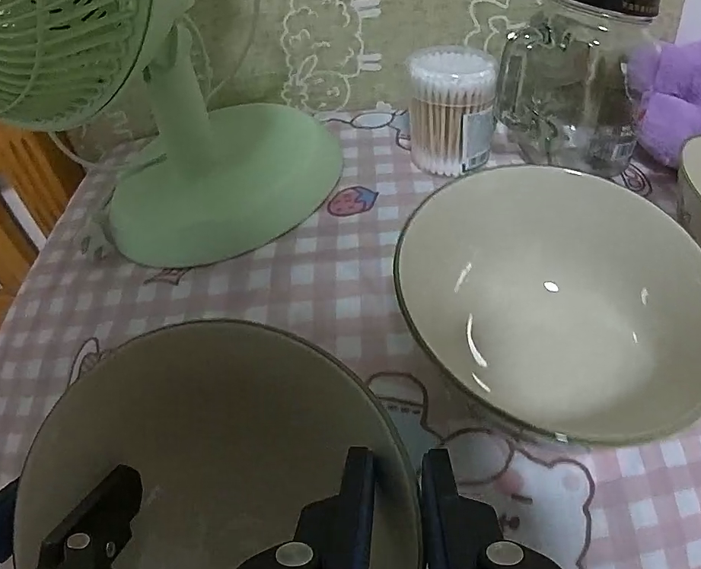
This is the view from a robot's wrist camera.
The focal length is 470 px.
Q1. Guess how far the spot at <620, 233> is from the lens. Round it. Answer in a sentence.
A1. It's about 17 centimeters away.

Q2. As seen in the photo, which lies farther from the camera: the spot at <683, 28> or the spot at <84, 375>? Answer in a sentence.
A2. I think the spot at <683, 28>.

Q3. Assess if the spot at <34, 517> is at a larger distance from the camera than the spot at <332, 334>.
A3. no

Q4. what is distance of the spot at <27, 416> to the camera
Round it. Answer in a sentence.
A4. It's 21 centimeters away.

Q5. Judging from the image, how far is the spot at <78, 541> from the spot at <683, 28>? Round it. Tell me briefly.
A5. Approximately 48 centimeters.

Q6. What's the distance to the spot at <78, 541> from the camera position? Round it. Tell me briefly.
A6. Approximately 9 centimeters.

